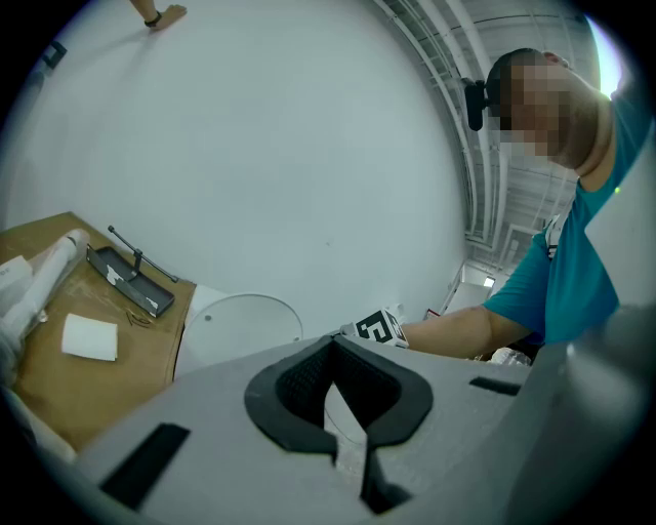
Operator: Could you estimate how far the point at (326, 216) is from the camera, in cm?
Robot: 65.7
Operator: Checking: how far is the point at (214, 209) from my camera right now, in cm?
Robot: 42.7
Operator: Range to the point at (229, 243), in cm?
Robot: 48.7
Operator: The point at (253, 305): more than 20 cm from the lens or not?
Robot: Yes.
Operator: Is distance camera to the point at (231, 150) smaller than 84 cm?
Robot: Yes.
